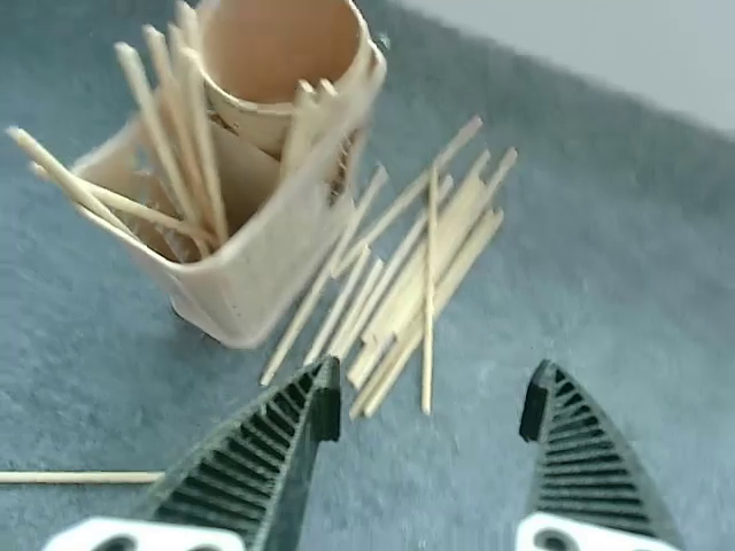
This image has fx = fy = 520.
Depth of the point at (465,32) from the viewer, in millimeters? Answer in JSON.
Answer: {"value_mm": 497}
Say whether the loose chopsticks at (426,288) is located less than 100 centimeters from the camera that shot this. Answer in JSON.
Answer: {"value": true}
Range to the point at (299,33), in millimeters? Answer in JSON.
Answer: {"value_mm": 270}
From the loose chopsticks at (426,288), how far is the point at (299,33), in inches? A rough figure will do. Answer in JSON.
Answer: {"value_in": 8}
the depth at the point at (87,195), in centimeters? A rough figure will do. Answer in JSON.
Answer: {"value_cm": 22}
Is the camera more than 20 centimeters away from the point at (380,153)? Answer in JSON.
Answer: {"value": true}
